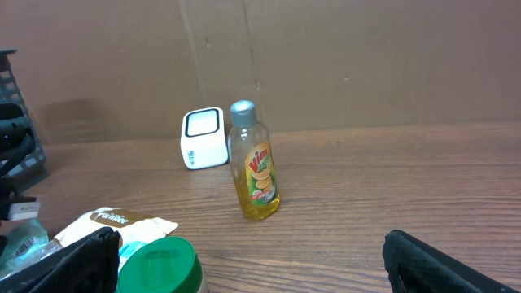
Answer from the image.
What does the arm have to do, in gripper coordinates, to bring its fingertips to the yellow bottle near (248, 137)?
Left: 13 millimetres, down: 57 millimetres, forward: 232 millimetres

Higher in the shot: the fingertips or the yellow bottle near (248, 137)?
The yellow bottle near (248, 137)

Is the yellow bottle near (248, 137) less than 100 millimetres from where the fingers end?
No

